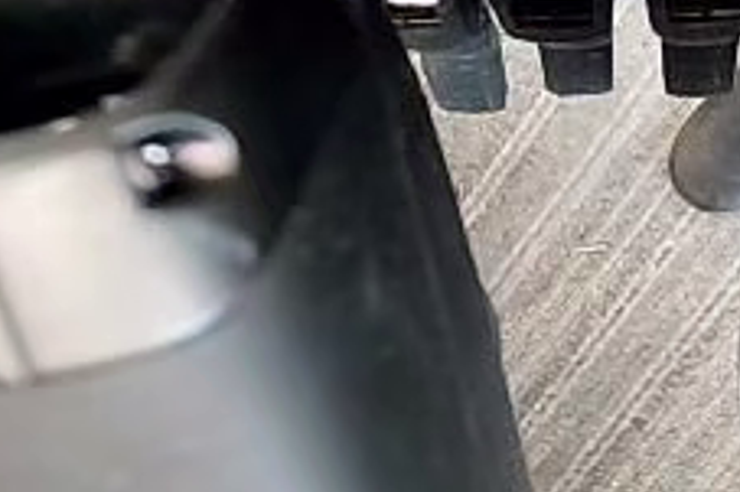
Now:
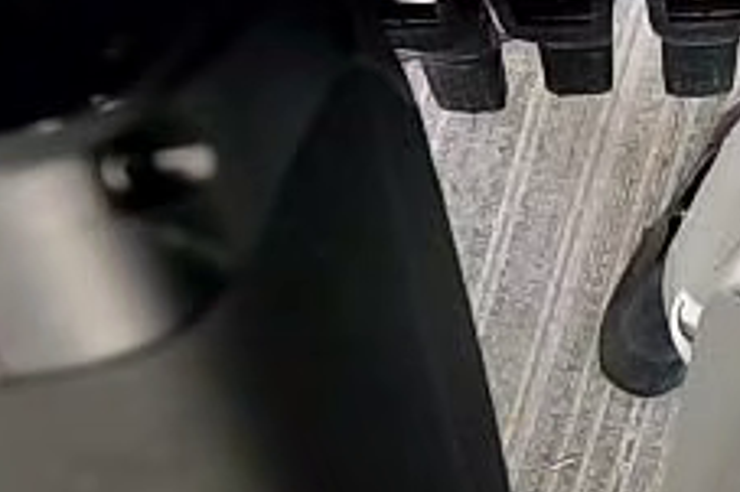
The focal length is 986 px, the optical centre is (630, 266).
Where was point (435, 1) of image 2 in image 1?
on the gripper
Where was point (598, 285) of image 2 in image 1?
hidden
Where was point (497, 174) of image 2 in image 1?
out of view
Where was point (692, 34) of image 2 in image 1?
on the gripper
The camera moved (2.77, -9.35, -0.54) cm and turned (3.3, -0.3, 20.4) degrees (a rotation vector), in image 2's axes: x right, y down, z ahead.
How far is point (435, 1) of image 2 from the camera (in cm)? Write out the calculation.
In image 1: it moves with the camera, so can't triangulate
Depth ≈ 10.0 cm
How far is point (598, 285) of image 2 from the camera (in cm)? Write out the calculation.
In image 1: hidden, so can't triangulate
Depth ≈ 60.8 cm
